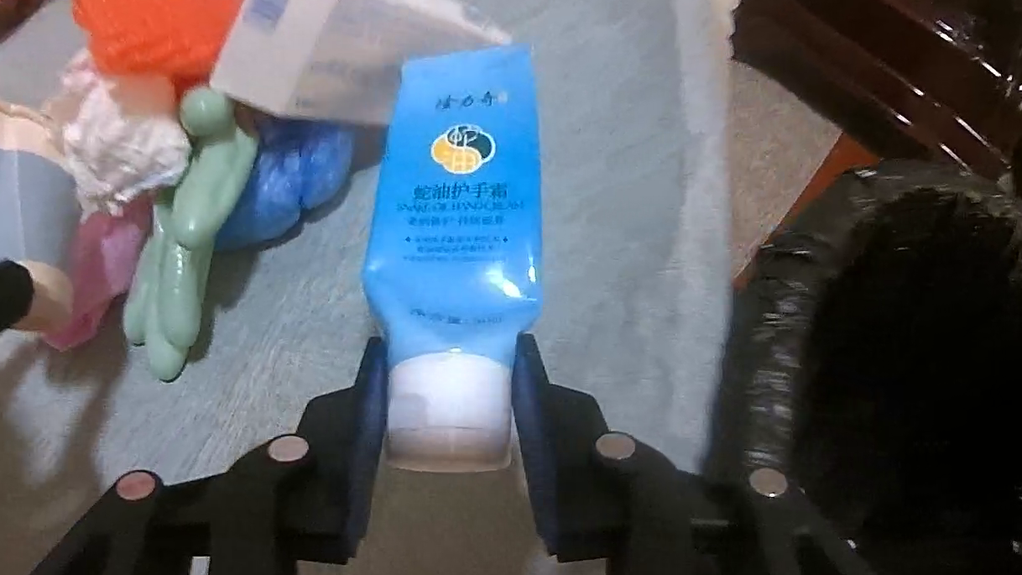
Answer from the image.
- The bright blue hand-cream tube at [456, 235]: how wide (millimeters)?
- Approximately 44 millimeters
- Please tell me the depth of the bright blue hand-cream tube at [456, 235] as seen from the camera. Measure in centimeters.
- Approximately 13.1 centimeters
